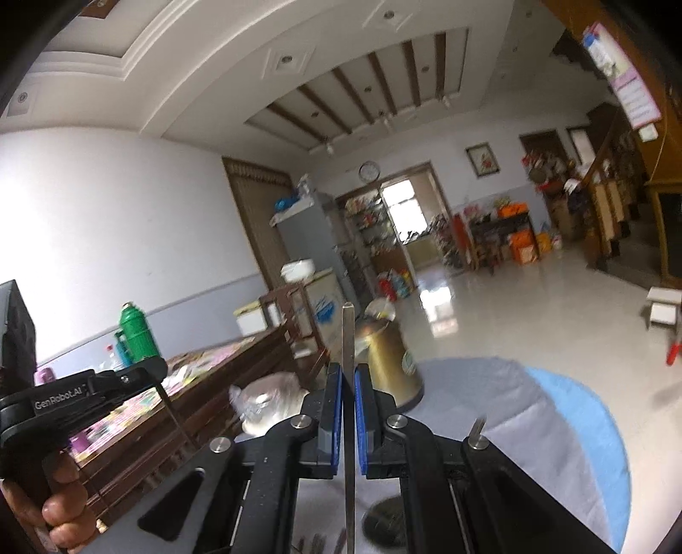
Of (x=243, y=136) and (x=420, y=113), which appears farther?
(x=420, y=113)

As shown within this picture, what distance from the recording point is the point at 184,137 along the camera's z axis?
1839mm

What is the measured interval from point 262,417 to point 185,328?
1.481 m

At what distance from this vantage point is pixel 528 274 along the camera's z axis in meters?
2.746

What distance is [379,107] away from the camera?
2890 millimetres

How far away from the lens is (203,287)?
1.889m

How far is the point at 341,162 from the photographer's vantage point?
4307 millimetres

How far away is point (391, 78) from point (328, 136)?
142.3cm

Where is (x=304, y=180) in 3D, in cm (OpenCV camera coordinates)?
(-49.3, -143.4, 288.4)

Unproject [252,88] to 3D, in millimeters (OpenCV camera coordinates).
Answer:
(-828, -1888, 1648)

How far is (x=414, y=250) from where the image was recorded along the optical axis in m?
4.865

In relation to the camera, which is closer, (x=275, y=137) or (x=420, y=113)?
(x=275, y=137)

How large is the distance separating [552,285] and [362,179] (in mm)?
3510

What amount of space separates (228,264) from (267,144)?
70.77 inches

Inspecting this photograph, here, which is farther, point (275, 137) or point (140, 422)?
point (275, 137)

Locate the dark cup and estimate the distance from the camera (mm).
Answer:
(386, 522), 214 mm

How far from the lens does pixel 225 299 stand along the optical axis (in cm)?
209.1

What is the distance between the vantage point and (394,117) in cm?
322.5
